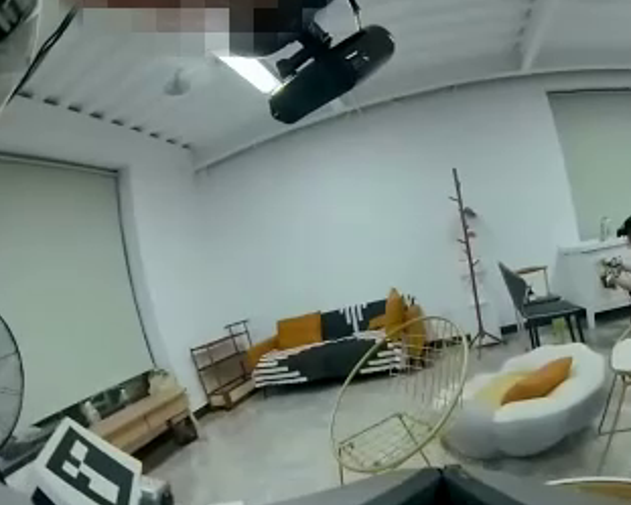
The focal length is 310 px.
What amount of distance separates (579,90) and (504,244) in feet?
6.989

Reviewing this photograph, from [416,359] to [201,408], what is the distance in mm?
2317

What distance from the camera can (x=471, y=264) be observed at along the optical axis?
2.527m

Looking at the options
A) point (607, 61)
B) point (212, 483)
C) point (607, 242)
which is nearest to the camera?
point (212, 483)

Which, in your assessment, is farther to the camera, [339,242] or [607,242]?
[339,242]

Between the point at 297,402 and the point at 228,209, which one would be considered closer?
the point at 297,402

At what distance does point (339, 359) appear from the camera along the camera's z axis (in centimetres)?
270.3

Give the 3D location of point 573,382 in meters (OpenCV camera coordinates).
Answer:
(1.004, 0.504, 0.848)

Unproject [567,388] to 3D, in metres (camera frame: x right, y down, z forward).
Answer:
(0.947, 0.514, 0.827)

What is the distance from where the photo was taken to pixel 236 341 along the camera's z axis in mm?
3831

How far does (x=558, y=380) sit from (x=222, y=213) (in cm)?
389.9

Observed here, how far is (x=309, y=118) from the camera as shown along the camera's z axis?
346.2 centimetres

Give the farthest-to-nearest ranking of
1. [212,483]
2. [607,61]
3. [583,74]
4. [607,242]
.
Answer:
[583,74]
[607,61]
[607,242]
[212,483]

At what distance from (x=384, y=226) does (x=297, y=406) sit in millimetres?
1968

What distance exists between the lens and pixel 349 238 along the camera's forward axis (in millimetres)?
3368

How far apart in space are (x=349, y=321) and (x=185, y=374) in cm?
179.3

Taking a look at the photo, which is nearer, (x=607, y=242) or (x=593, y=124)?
(x=607, y=242)

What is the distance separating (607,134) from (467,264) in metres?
2.347

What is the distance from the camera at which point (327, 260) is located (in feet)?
11.357

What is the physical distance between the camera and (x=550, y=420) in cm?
72.6

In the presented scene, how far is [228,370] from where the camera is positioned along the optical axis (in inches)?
140.37

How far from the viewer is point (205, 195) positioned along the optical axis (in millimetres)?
4141

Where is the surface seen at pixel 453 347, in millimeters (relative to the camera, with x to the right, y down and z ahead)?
(1306, 920, 2671)
